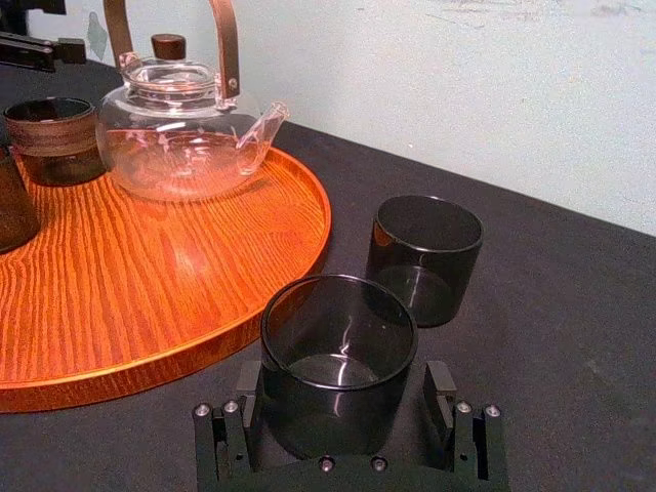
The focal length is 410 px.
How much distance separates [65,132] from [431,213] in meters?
0.30

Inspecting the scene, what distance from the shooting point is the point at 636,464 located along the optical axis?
18.4 centimetres

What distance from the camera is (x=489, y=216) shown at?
36.6 centimetres

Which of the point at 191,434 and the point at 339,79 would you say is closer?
the point at 191,434

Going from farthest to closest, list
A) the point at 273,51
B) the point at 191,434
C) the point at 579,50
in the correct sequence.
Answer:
1. the point at 273,51
2. the point at 579,50
3. the point at 191,434

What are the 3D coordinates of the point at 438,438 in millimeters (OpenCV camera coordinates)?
(51, 88, 190)

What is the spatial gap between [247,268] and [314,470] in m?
0.17

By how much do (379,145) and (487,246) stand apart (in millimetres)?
219

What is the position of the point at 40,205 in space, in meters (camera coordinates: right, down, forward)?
(-0.237, -0.038, 0.327)

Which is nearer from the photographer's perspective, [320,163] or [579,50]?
[579,50]

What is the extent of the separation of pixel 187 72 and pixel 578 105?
1.114 feet

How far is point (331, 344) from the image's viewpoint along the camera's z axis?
205mm

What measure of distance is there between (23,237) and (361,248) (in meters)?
0.24

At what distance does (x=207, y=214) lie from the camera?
1.087ft

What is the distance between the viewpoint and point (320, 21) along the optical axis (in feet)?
1.52

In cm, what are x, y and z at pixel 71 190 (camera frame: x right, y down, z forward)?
(-22.7, -5.4, 35.1)

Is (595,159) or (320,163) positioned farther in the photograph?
(320,163)

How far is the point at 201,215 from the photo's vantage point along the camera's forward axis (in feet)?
1.08

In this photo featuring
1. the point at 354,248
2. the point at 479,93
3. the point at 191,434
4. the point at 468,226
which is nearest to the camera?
the point at 191,434

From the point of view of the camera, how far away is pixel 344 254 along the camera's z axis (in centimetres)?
30.5

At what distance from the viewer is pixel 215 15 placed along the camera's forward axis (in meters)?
0.28

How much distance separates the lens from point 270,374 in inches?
6.54

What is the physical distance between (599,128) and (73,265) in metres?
0.44
